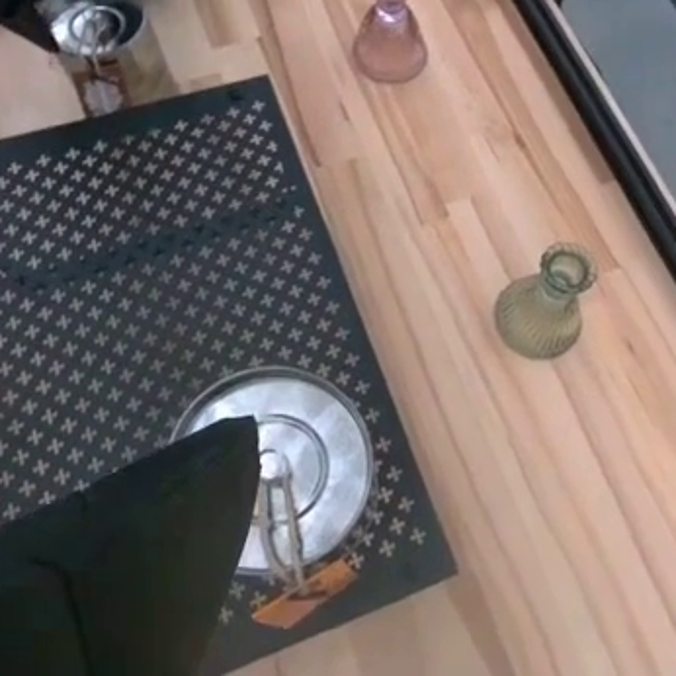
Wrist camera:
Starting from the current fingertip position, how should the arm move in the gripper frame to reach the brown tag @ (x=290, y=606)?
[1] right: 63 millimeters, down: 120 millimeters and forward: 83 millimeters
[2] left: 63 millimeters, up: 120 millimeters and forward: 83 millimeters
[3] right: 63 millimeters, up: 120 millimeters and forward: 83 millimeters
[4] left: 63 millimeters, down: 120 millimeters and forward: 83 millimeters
[4] left: 63 millimeters, down: 120 millimeters and forward: 83 millimeters
